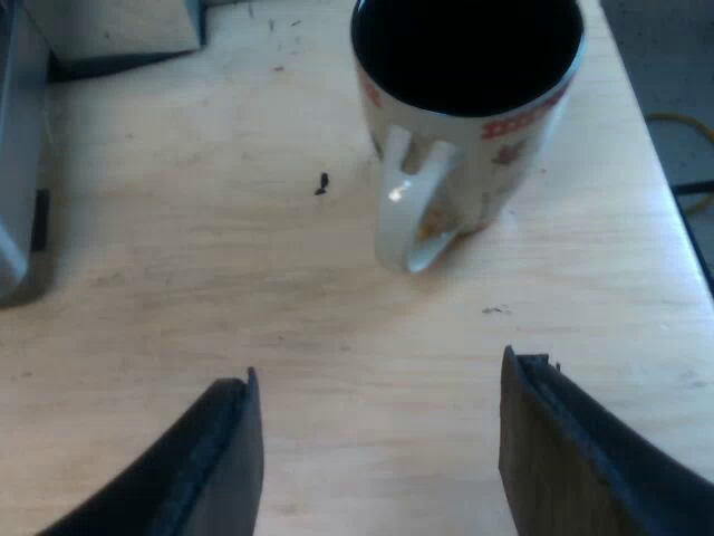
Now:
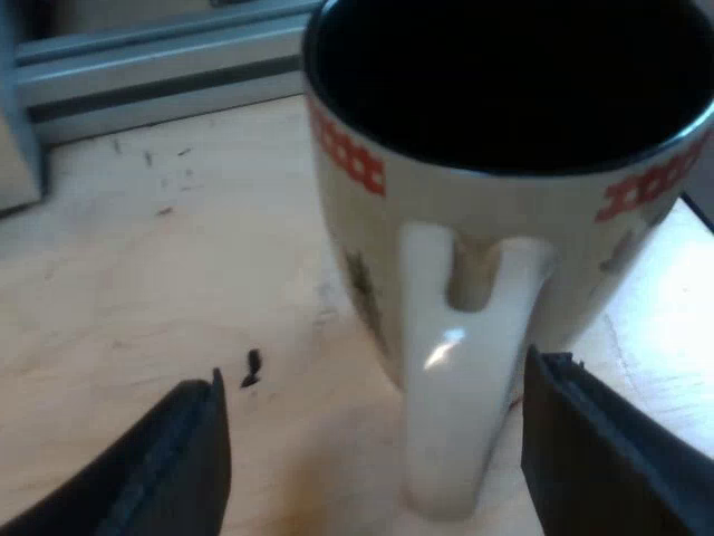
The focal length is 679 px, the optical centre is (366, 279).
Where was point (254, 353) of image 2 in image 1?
[325, 175]
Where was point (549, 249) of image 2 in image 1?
[458, 149]
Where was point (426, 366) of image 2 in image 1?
[389, 197]
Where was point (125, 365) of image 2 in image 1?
[248, 170]
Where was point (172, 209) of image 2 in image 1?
[283, 68]
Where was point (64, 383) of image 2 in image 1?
[213, 175]
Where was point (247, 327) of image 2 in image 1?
[321, 157]
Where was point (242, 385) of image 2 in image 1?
[315, 194]
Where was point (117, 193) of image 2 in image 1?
[249, 50]
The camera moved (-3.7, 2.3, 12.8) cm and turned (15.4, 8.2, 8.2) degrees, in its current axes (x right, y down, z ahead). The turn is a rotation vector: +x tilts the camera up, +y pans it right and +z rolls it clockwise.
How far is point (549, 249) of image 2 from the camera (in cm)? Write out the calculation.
Same point in image 1: (458, 149)
Lens distortion: small
With the camera's turn undone = (458, 149) rotated by (-15.4, -8.2, -8.2) degrees = (353, 329)
Shift in x = 353 - 549 = -196 px
Pixels from centre = 353 - 366 = -13 px
Depth = (focal length × move right - pixels from centre × move ahead) / shift = (679 × (-3.7) - (-13) × 12.8) / (-196) = (-2512.3 - (-166.4)) / (-196) = -2345.9 / (-196) = 12.0 cm
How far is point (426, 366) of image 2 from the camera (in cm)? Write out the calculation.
Same point in image 1: (389, 197)
Lens distortion: small
With the camera's turn undone = (389, 197) rotated by (-15.4, -8.2, -8.2) degrees = (292, 385)
Shift in x = 292 - 426 = -134 px
Pixels from centre = 292 - 366 = -74 px
Depth = (focal length × move right - pixels from centre × move ahead) / shift = (679 × (-3.7) - (-74) × 12.8) / (-134) = (-2512.3 - (-947.2)) / (-134) = -1565.1 / (-134) = 11.7 cm
